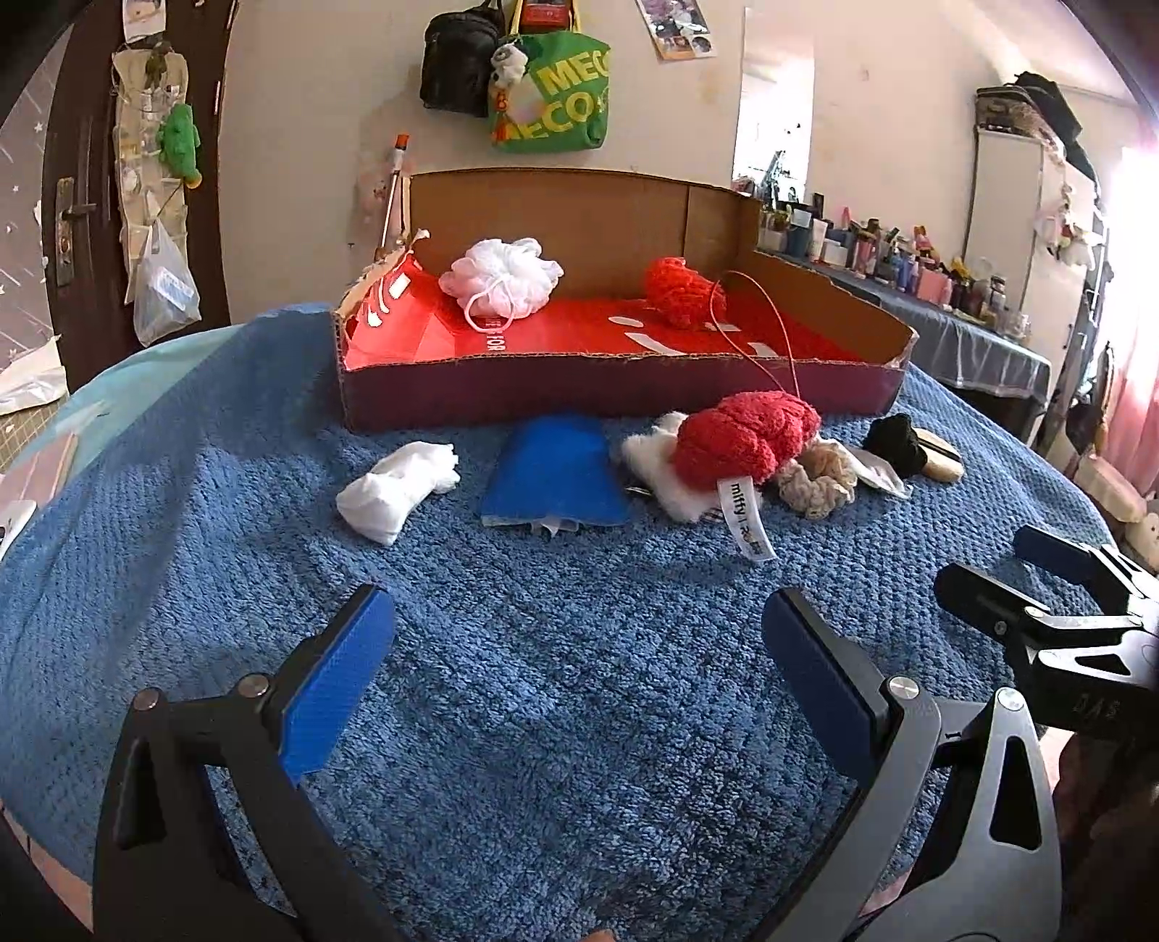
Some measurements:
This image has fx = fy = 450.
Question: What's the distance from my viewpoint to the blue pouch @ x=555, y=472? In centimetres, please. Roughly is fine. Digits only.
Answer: 18

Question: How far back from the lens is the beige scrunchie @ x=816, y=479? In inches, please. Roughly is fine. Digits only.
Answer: 7

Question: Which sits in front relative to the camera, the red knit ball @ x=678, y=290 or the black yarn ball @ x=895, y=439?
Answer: black yarn ball

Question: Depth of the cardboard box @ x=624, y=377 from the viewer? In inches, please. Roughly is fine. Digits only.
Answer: 8

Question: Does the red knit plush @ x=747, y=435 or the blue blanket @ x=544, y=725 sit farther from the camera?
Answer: red knit plush

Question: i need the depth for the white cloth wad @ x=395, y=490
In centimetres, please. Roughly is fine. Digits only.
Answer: 15

